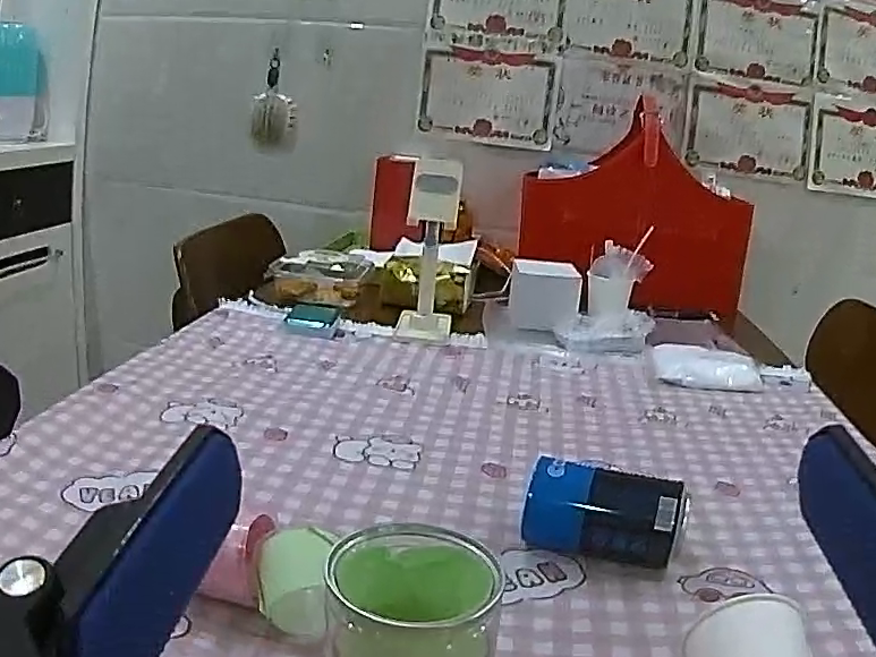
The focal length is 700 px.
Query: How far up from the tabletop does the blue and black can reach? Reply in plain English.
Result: I'd say 6.5 centimeters.
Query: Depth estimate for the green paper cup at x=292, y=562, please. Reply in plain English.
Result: The depth is 34.7 centimeters.
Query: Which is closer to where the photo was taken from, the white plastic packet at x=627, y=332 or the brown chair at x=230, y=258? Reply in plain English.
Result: That's the white plastic packet.
